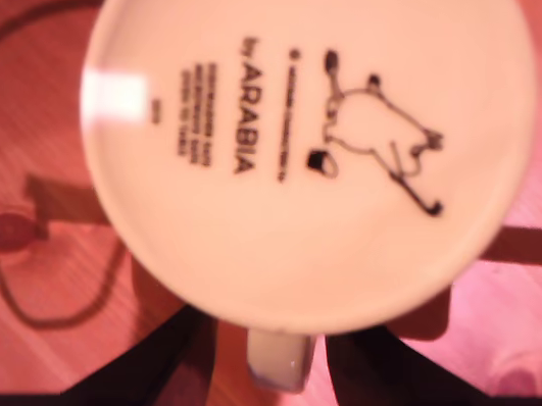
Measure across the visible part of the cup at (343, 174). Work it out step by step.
True size: about 6.7 cm
Edges: (92, 174), (522, 174)
Apparent size = 522 - 92 = 430 px
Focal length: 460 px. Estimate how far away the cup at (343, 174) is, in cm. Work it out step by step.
Distance from the camera = focal length * true size / apparent size = 460 * 6.7 / 430 = 7.2 cm
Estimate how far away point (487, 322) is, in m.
0.15
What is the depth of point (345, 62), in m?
0.07
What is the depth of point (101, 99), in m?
0.07
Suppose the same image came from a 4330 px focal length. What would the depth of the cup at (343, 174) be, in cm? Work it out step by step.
Distance from the camera = focal length * true size / apparent size = 4330 * 6.7 / 430 = 67.5 cm
